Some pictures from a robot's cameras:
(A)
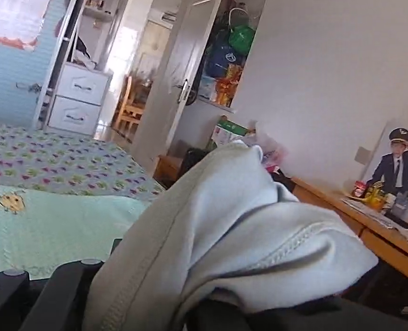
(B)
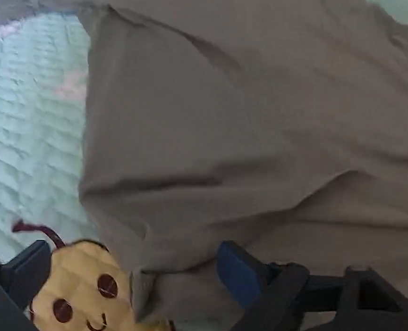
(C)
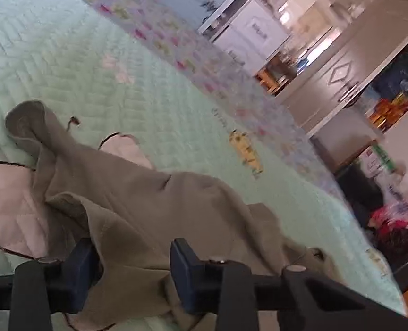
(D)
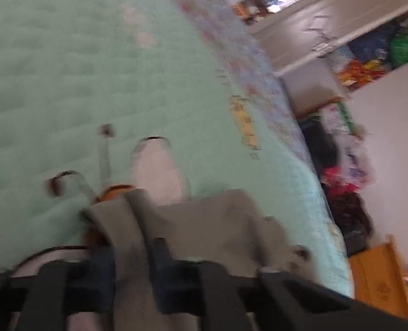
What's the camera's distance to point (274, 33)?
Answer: 2.84 m
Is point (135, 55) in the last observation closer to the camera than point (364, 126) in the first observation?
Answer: yes
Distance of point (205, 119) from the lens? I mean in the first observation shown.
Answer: 3.01 m
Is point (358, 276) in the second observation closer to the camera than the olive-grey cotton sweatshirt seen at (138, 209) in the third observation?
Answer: yes
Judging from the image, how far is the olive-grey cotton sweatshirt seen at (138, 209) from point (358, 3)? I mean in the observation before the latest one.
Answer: 3.40 m
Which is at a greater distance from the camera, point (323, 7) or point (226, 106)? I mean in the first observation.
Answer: point (226, 106)
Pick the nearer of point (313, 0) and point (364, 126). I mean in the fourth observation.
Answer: point (364, 126)
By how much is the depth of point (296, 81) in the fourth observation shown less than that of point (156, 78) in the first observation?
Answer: 0.81 m
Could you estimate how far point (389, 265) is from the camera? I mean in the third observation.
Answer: 1.33 m
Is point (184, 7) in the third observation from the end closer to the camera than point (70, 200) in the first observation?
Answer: yes
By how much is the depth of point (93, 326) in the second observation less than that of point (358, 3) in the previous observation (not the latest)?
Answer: 2.69 m
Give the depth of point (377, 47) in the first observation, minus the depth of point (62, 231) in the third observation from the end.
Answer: 1.71 m
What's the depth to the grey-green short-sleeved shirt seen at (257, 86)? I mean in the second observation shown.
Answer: 0.27 m
